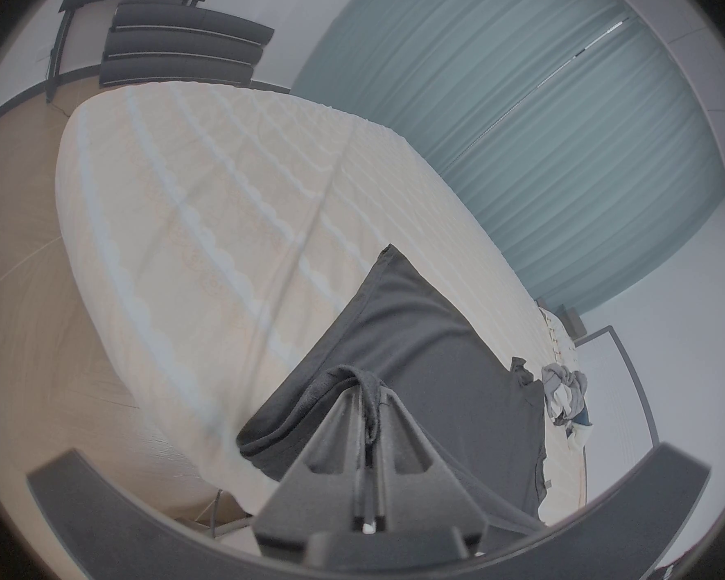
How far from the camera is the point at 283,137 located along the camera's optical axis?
303 mm

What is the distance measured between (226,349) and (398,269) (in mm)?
236

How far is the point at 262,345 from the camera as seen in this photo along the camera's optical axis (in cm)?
14.9

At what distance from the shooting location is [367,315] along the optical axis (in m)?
0.227

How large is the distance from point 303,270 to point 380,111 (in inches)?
70.94

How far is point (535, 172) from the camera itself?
42.96 inches

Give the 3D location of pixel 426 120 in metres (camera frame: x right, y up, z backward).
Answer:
(0.466, 1.241, -1.248)

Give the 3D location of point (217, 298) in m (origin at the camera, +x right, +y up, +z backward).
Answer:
(-0.109, -0.007, -0.143)

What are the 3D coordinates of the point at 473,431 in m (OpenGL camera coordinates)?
(0.148, -0.192, -0.235)

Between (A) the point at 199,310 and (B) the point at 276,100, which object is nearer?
(A) the point at 199,310

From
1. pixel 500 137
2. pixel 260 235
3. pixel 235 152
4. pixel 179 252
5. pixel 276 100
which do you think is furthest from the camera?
pixel 500 137

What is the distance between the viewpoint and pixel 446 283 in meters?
0.395

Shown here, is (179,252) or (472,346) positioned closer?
(179,252)

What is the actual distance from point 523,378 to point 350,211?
539 millimetres

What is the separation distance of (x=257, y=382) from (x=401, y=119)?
1841mm

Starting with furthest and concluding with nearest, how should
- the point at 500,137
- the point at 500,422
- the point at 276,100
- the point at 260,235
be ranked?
the point at 500,137, the point at 276,100, the point at 500,422, the point at 260,235

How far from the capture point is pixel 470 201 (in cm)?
142.0

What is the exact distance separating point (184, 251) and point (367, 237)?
0.227m

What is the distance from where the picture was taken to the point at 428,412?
0.677 feet

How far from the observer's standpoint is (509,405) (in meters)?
0.321

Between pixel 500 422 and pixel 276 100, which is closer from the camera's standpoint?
pixel 500 422

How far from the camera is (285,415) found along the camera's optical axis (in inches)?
4.98

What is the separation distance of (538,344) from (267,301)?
104.7 cm
